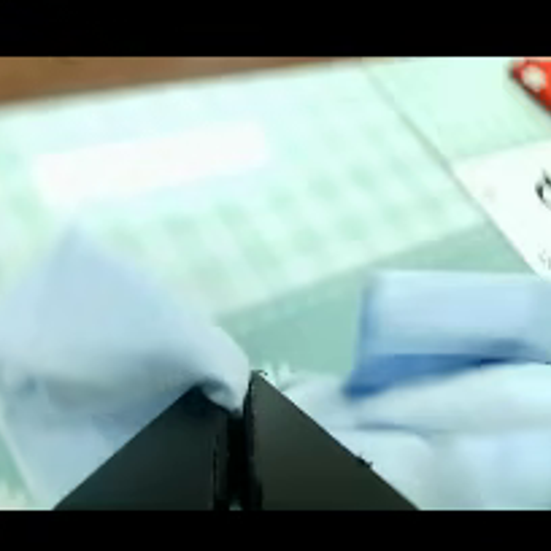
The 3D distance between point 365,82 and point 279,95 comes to 16.7 cm.
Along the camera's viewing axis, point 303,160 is 88.3 cm out.
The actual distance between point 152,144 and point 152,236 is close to 14.0 cm.
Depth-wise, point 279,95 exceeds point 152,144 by 13.4 cm.
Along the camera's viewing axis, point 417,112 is 103.4 cm out.
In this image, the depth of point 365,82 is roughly 102.8 cm.
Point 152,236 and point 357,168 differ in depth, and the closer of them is point 152,236.
